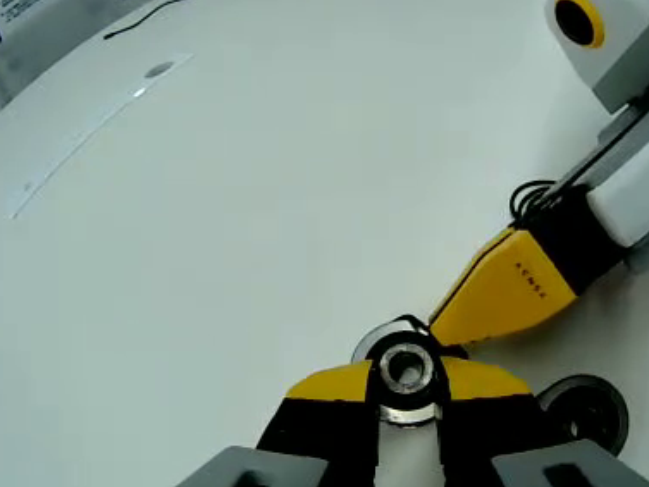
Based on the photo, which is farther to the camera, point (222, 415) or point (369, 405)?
point (222, 415)

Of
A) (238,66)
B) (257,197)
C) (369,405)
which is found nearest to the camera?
(369,405)

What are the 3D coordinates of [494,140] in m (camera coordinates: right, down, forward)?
(0.109, -0.066, 0.210)

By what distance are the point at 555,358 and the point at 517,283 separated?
0.215 feet

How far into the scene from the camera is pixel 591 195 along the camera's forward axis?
3.07 inches

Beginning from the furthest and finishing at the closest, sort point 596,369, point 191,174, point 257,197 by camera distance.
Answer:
point 191,174, point 257,197, point 596,369

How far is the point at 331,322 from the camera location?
0.540 feet

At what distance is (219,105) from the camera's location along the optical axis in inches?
11.72

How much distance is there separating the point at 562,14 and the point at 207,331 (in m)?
0.22

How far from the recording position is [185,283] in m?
0.19

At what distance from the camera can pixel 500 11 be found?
1.115ft

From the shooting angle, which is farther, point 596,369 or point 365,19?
point 365,19

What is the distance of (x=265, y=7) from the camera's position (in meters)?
0.46

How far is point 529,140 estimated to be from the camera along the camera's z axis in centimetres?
20.4

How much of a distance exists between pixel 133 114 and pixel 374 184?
28.2 cm

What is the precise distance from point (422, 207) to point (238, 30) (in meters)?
0.38

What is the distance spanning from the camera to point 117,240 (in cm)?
22.5

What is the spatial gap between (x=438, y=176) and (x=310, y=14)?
1.104 feet

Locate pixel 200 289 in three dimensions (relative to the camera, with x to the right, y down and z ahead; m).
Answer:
(-0.067, 0.026, 0.189)

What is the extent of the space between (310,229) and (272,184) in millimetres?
46

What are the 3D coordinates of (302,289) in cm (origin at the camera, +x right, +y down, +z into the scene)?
(-1.1, 2.3, 17.7)

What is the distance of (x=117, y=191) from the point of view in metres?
0.26

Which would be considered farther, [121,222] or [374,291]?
[121,222]
